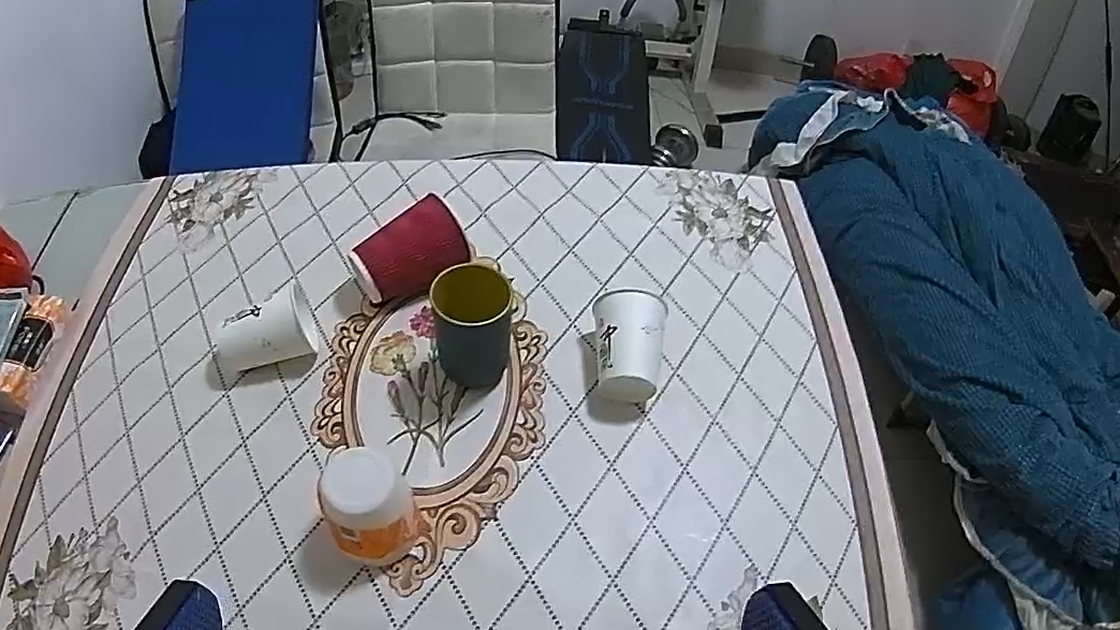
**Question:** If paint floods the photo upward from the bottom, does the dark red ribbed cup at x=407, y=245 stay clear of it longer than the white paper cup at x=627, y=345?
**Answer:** Yes.

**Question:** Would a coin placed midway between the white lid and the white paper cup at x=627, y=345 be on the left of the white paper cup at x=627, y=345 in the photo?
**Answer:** Yes.

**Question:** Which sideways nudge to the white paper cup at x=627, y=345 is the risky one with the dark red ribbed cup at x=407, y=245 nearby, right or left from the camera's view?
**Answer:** Left.

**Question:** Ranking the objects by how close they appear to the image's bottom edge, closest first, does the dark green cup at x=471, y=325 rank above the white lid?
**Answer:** No.

